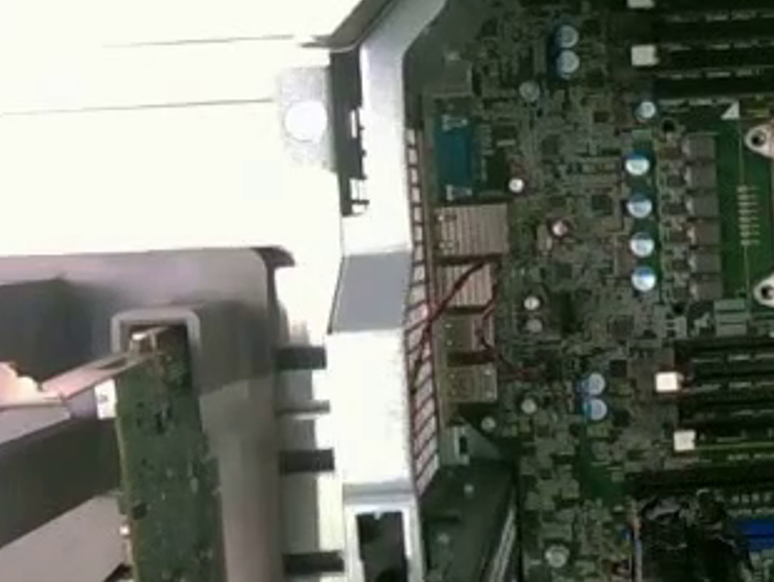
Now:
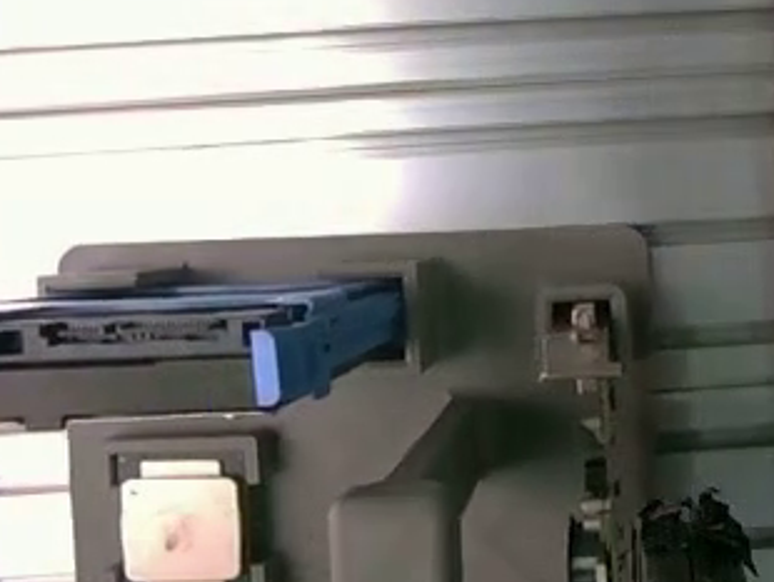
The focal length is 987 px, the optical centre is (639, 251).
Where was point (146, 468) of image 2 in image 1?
out of view
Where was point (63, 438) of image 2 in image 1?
out of view
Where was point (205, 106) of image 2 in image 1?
out of view
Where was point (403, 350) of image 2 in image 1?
out of view
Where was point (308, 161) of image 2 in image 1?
out of view
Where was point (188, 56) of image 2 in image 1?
out of view
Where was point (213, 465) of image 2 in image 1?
out of view
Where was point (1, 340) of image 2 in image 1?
out of view
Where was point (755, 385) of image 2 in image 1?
hidden
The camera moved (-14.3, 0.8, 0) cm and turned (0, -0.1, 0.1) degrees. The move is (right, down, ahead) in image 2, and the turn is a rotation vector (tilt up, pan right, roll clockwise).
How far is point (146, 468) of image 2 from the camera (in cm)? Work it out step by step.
In image 1: out of view, so can't triangulate
Depth ~ 35.0 cm
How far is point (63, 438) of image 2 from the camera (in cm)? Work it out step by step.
In image 1: out of view, so can't triangulate
Depth ~ 37.2 cm
